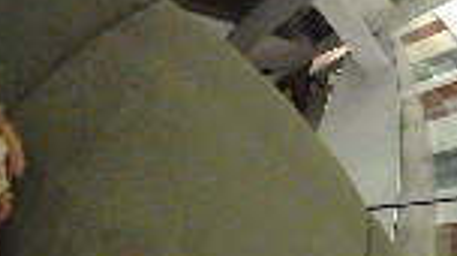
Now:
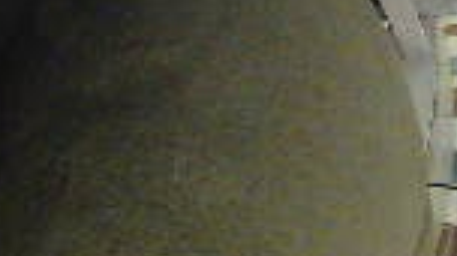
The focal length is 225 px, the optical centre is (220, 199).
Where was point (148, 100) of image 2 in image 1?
[109, 238]
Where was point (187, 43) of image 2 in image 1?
[122, 206]
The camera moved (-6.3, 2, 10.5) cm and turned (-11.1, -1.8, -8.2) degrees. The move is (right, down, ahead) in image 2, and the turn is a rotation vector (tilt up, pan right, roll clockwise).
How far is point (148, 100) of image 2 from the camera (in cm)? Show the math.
In image 1: (109, 238)
Lens distortion: too large to triangulate
Depth ≈ 7.5 cm
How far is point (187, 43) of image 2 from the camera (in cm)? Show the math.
In image 1: (122, 206)
Lens distortion: too large to triangulate
Depth ≈ 7.9 cm
